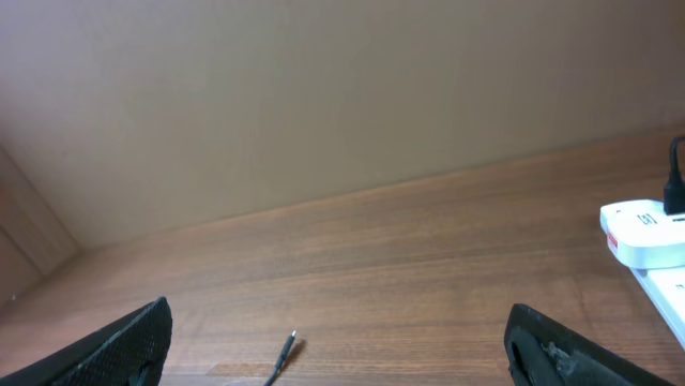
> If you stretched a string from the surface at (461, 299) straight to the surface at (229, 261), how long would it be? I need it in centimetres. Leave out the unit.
39.9
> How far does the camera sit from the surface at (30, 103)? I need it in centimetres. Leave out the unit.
75.5
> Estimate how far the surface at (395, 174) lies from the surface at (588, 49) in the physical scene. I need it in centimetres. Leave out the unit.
33.7
